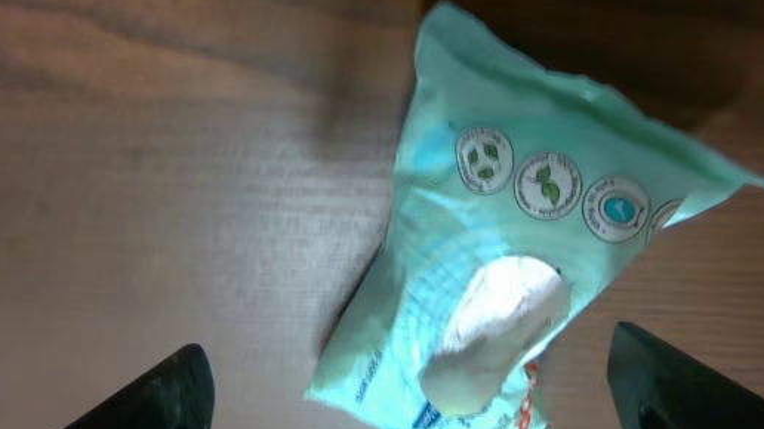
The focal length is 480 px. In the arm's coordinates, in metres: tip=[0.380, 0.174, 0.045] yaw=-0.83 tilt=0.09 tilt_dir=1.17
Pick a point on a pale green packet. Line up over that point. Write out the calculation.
Pale green packet: at (544, 175)
Spot straight below the gripper: (400, 314)
Error right in the image ≈ 0.030 m
Error up in the image ≈ 0.037 m
Image right, in the arm's axes = (cos(yaw), sin(yaw)) = (cos(-0.83), sin(-0.83)) = (0.675, -0.738)
Image up, in the arm's axes = (-sin(yaw), cos(yaw)) = (0.738, 0.675)
Move = error right * image right + error up * image up = 0.030 * (0.675, -0.738) + 0.037 * (0.738, 0.675) = (0.048, 0.003) m
Target = tip + move = (0.380, 0.174) + (0.048, 0.003) = (0.428, 0.177) m
Length of the move = sqrt(0.048^2 + 0.003^2) = 0.048 m
Lined up to begin with (within 0.02 m)? 0.048 >= 0.02, so no
